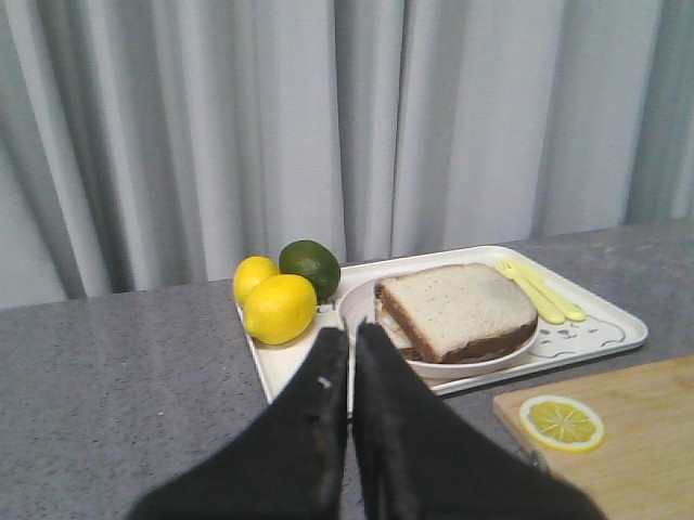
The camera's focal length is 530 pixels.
In this image, which is closer: point [551, 27] or point [193, 394]?
Point [193, 394]

Depth estimate for point [140, 179], please. Give it in inches.
Approximately 25 inches

How far back is point [483, 237] relative to point [73, 193], as seen by the camera? Give it in inches.
Approximately 8 inches

